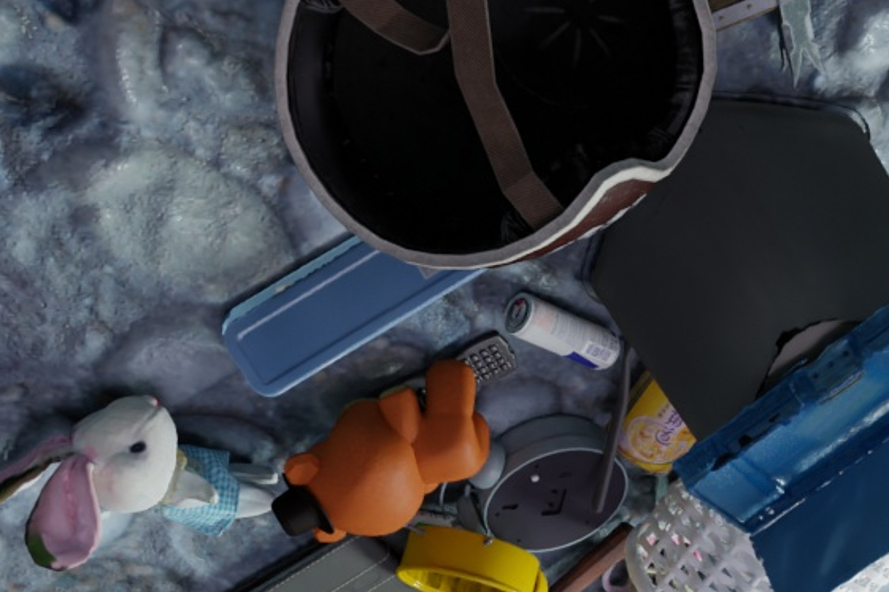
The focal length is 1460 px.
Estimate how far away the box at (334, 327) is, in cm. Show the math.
Edges: (266, 397), (475, 271)
Real size ≈ 16.9 cm
Size in the image = √((475 − 266)² + (397 − 271)²) = 244 px
Depth = focal length × real size ÷ size in the image = 1460 × 16.9 ÷ 244 = 101.1 cm
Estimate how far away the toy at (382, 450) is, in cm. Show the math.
Edges: (282, 526), (477, 382)
Real size ≈ 17.9 cm
Size in the image = √((477 − 282)² + (526 − 382)²) = 242 px
Depth = focal length × real size ÷ size in the image = 1460 × 17.9 ÷ 242 = 108.0 cm
